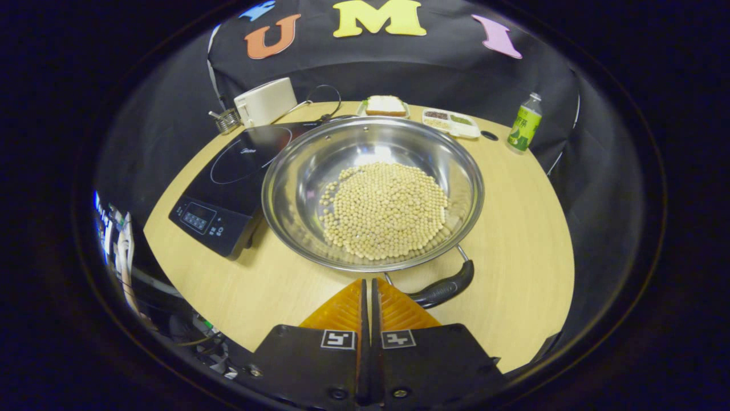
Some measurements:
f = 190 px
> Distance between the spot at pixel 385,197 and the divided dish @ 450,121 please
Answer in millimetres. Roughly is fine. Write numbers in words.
three hundred seventy-one millimetres
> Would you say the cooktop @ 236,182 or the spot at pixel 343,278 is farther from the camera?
the cooktop @ 236,182
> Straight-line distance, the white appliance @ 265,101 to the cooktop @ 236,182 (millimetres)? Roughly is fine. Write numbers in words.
three hundred eighty-four millimetres
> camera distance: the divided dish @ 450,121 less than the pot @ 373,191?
no
